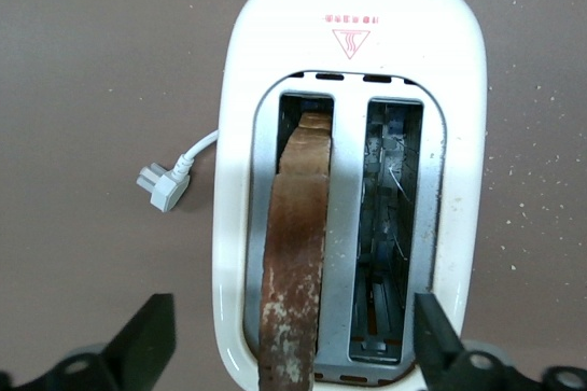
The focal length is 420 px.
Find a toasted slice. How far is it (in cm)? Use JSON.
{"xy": [296, 249], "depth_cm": 12.8}
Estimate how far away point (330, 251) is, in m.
0.20
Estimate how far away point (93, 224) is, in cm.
37.8
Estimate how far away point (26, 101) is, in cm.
37.3
